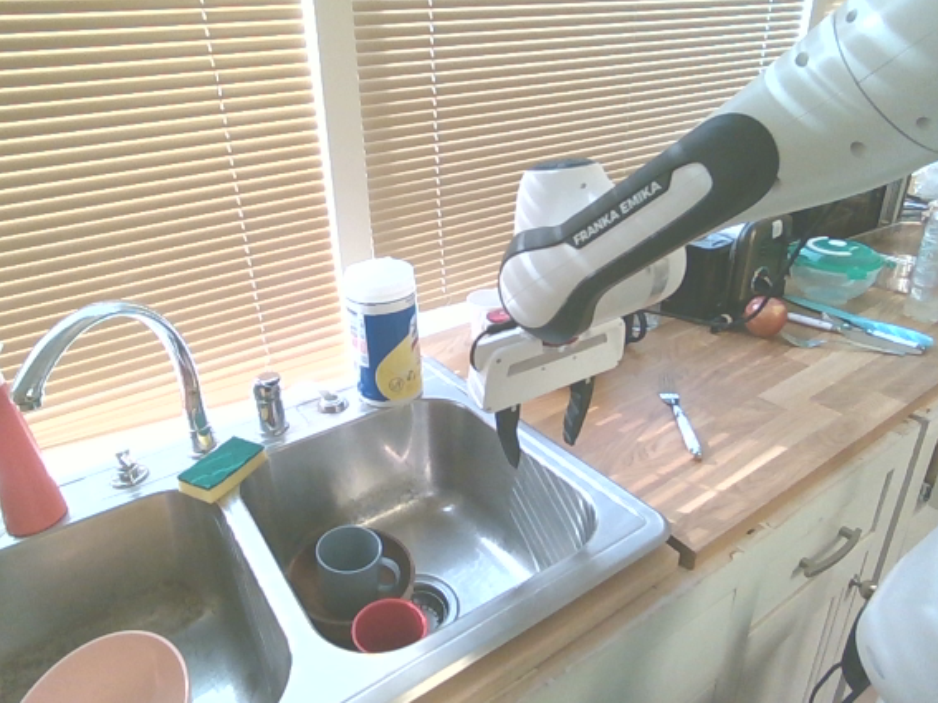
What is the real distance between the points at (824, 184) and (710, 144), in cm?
7.2
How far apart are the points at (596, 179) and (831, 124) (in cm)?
24.6
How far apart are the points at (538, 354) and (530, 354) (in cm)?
1.4
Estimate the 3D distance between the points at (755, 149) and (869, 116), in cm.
5.9
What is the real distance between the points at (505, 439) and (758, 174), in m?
0.439
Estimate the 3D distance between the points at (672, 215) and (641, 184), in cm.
3.2
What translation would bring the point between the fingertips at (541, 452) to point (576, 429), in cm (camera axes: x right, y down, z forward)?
4.2, -2.8, -0.1
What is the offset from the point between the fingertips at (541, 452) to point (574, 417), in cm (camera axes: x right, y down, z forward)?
3.9, -4.3, -0.6
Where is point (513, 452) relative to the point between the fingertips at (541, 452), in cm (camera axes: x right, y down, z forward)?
-4.0, -0.9, -4.1
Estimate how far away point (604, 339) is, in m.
0.754
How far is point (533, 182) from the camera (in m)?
0.636
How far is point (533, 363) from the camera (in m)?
0.711
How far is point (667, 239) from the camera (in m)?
0.451
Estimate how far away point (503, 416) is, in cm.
73.8
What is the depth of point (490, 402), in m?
0.696
